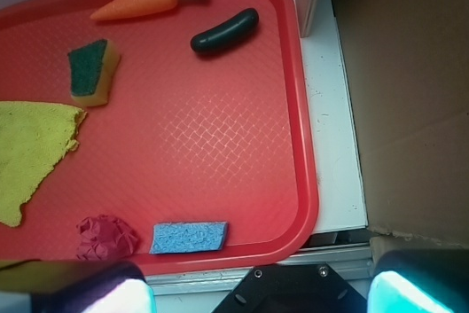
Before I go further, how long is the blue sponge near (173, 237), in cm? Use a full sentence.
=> Tip to tip, the blue sponge near (173, 237) measures about 6.7 centimeters.
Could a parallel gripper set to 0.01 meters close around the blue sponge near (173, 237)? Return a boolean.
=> false
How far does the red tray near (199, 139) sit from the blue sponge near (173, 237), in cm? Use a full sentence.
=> A string stretched from the blue sponge near (173, 237) to the red tray near (199, 139) would measure 10.1 centimeters.
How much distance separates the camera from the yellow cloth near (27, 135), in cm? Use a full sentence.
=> The distance between the lens and the yellow cloth near (27, 135) is 30.6 centimeters.
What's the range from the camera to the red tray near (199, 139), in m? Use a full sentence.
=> The camera is separated from the red tray near (199, 139) by 0.302 meters.
